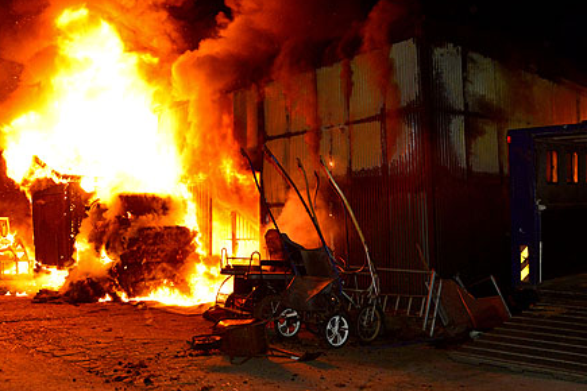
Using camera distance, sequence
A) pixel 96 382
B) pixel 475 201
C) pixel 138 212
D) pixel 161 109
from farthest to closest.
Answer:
pixel 161 109
pixel 138 212
pixel 475 201
pixel 96 382

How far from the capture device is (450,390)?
7.35 metres

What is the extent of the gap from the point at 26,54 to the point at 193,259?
33.5 feet

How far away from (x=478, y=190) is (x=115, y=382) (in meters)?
8.86

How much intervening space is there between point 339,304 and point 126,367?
3.35m

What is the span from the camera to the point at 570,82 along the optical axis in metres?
16.8

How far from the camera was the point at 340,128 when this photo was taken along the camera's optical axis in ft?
46.0

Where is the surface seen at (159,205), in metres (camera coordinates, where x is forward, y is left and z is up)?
(16.41, 3.63, -0.27)

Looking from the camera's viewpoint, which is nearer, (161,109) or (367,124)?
(367,124)

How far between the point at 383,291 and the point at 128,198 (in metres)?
6.98

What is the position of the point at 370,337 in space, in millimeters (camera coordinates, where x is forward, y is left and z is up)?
(9809, -1193, -2219)

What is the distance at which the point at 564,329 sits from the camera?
9191 millimetres

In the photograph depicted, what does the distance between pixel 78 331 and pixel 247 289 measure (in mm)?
3361

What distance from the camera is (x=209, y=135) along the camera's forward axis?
17031 millimetres

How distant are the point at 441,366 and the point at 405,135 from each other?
541 cm

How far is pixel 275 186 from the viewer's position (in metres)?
15.5

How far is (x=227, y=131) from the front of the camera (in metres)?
16.9

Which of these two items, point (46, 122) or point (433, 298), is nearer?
point (433, 298)

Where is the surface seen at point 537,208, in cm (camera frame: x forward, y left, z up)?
(1092, -422, -21)

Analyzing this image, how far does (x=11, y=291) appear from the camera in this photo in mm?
16586

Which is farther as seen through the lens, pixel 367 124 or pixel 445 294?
pixel 367 124

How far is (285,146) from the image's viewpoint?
1544 cm

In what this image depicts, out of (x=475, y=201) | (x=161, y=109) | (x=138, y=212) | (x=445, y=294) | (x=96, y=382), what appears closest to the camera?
(x=96, y=382)
